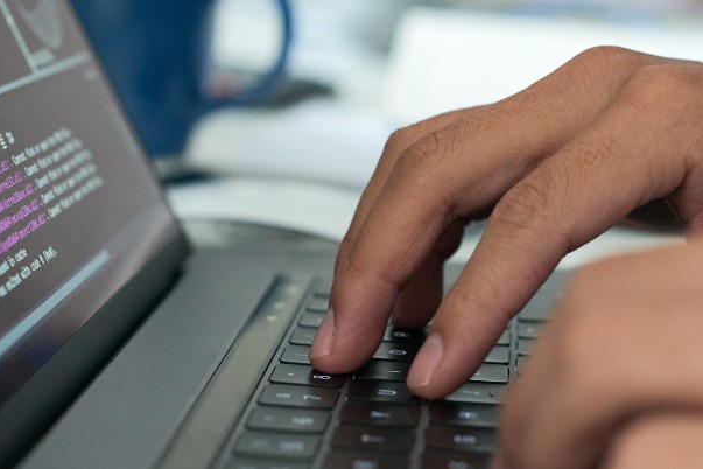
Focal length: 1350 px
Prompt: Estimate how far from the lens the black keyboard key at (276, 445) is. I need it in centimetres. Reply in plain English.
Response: Seen from the camera, the black keyboard key at (276, 445) lies at a depth of 26.0cm.

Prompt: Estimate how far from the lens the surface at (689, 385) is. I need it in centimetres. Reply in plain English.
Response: Seen from the camera, the surface at (689, 385) lies at a depth of 19.6cm.

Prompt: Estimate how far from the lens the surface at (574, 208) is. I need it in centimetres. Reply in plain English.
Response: Seen from the camera, the surface at (574, 208) lies at a depth of 26.5cm.

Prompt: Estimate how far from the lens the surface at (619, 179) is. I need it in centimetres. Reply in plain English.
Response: Seen from the camera, the surface at (619, 179) lies at a depth of 27.0cm.

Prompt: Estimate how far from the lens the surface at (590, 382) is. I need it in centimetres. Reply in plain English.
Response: Seen from the camera, the surface at (590, 382) lies at a depth of 20.2cm.

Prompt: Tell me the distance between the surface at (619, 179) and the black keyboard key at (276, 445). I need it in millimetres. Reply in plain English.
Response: The distance separating the surface at (619, 179) and the black keyboard key at (276, 445) is roughly 86mm.

